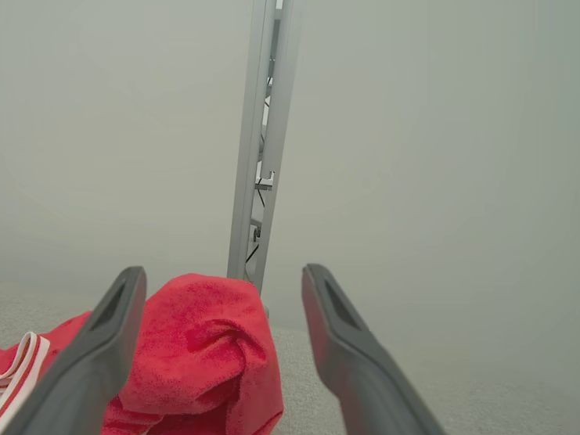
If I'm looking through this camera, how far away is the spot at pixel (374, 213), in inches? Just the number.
27.7

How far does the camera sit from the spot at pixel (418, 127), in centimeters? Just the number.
66.1

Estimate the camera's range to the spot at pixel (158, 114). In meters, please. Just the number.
0.632

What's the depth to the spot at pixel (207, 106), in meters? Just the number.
0.635

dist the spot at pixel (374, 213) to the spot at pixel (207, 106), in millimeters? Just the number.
337

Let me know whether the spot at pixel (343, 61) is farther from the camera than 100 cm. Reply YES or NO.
NO.

